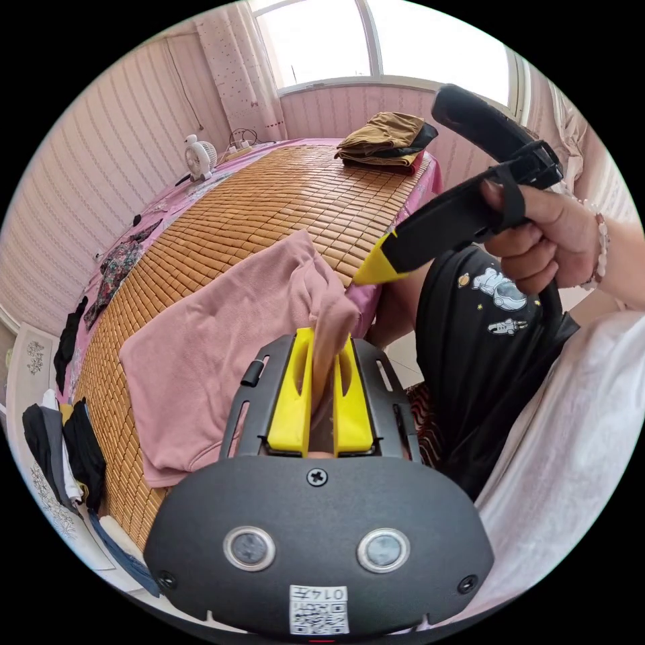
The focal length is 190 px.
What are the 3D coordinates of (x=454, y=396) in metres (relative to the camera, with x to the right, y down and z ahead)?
(0.176, 0.093, 0.212)

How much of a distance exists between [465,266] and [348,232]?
0.321 metres

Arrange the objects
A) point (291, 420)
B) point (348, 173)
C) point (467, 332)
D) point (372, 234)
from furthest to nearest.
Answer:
point (348, 173) > point (372, 234) > point (467, 332) > point (291, 420)

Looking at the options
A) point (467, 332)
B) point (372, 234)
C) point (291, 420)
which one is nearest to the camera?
point (291, 420)

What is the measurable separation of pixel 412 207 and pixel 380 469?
2.485 feet

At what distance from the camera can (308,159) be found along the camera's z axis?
763 mm

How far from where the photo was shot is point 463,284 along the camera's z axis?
0.226 metres

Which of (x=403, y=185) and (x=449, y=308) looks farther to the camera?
(x=403, y=185)

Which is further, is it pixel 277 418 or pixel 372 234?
pixel 372 234

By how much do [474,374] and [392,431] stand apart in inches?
7.75

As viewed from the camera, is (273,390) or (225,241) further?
(225,241)

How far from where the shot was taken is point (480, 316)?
0.192 m

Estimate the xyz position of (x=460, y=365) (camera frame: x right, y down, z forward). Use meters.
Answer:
(0.176, 0.049, 0.206)

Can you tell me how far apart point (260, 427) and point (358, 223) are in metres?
0.545

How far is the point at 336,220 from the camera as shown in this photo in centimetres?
49.5

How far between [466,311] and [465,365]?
0.238ft

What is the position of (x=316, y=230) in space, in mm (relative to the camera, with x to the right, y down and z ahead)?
(-27, -275, 487)

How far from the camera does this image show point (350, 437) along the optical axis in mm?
63

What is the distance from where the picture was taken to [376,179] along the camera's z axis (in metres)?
0.583

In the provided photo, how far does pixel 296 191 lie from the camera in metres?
0.605

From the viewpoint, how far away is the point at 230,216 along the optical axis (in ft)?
2.004

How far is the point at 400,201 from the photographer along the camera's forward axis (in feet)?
1.678

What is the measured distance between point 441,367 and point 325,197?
62.3cm
